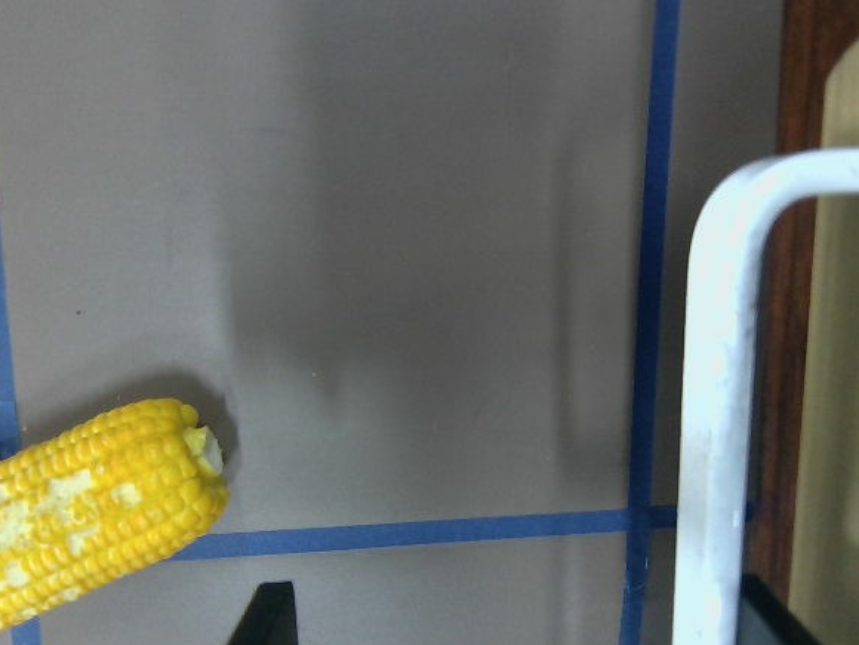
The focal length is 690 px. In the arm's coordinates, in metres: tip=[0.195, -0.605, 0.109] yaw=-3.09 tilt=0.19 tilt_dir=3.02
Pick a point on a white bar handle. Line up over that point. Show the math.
White bar handle: at (741, 211)
Where the gripper would land: (427, 453)
Error right in the image: about 0.031 m
Error up in the image: about 0.084 m
Image right, in the arm's axes = (cos(yaw), sin(yaw)) = (cos(-3.09), sin(-3.09)) = (-0.999, -0.052)
Image up, in the arm's axes = (-sin(yaw), cos(yaw)) = (0.052, -0.999)
Move = error right * image right + error up * image up = 0.031 * (-0.999, -0.052) + 0.084 * (0.052, -0.999) = (-0.027, -0.086) m
New position = tip + move = (0.195, -0.605) + (-0.027, -0.086) = (0.168, -0.691) m
Distance to move = sqrt((-0.027)^2 + (-0.086)^2) = 0.090 m
Lined up to begin with (within 0.02 m)? 0.090 >= 0.02, so no
